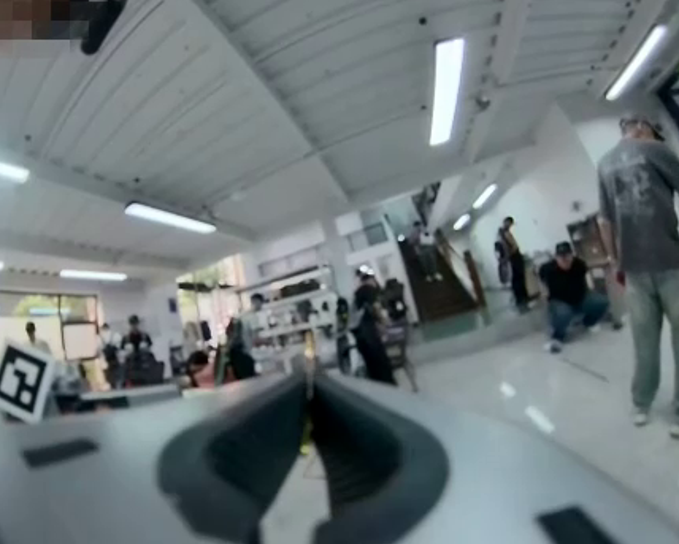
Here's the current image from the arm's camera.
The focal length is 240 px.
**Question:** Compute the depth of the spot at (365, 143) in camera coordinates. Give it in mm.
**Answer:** Approx. 2623 mm

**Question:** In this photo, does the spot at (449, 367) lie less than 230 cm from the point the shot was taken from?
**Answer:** No

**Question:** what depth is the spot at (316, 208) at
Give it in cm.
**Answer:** Approx. 396.8 cm

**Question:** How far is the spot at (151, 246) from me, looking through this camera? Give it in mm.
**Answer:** Approx. 3470 mm

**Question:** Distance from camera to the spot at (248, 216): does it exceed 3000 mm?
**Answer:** Yes

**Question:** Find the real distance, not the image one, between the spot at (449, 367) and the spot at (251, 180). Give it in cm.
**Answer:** Approx. 359.2 cm

